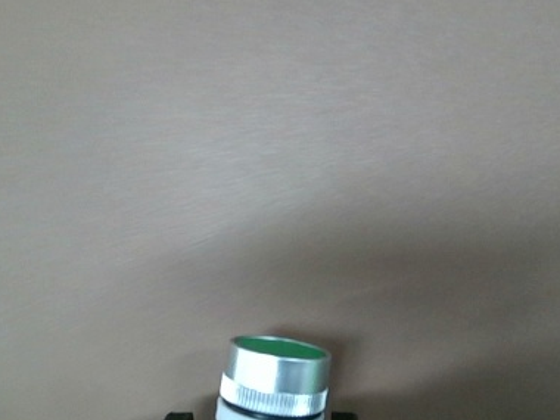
Operator: In this picture, how far from the camera is the spot at pixel (x=176, y=378)? A rough figure will do.
Robot: ~173 millimeters
Operator: So how far away from us is the spot at pixel (x=43, y=8) in this picture? A rough figure will do.
Robot: ~170 millimeters
Operator: I need to know if the spot at pixel (x=548, y=296) is closer than 300 millimeters to the camera. Reply YES or NO.
Robot: YES
